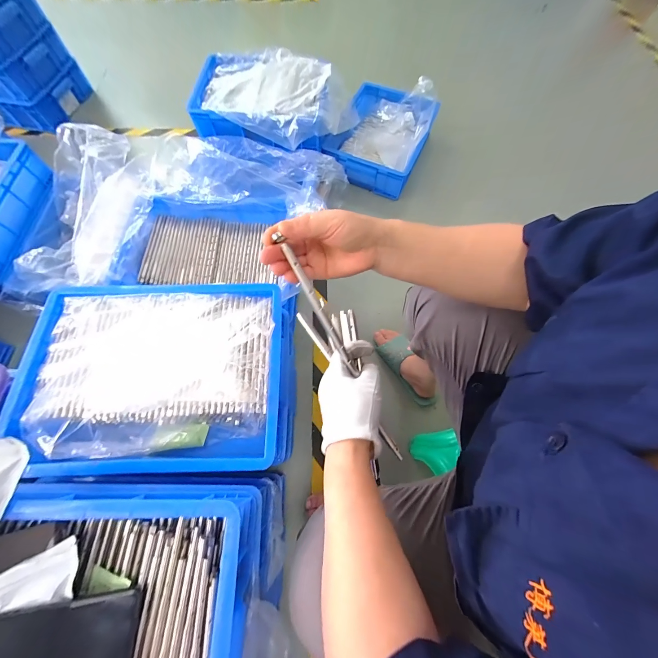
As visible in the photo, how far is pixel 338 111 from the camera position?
2.934ft

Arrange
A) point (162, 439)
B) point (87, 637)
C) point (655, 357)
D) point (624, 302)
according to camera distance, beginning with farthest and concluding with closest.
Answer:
point (162, 439), point (87, 637), point (624, 302), point (655, 357)

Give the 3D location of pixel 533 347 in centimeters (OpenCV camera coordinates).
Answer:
(18.0, 1.6, 25.0)

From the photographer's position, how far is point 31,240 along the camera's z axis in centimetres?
80.9

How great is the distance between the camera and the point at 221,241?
0.745 meters

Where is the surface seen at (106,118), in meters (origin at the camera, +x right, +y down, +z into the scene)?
(-0.945, -0.893, 1.205)

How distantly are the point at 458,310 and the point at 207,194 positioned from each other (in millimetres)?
646

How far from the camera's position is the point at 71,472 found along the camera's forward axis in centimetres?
39.4

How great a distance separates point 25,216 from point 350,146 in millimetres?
1032

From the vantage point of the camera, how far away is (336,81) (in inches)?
33.42

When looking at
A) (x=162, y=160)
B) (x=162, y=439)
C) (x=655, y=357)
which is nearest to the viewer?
(x=655, y=357)

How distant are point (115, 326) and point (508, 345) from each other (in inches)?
23.83

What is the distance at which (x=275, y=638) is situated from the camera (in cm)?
36.4

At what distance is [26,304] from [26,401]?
445 mm

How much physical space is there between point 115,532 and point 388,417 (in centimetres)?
56.7

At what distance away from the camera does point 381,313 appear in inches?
31.37

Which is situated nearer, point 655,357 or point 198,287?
point 655,357

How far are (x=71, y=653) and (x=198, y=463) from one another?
18.3cm

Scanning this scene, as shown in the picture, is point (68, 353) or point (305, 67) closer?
point (68, 353)

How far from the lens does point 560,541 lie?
6.29 inches

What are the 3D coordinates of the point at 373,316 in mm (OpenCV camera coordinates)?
(125, -36, 802)

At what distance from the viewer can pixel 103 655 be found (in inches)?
10.33

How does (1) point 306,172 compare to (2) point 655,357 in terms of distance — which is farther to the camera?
(1) point 306,172
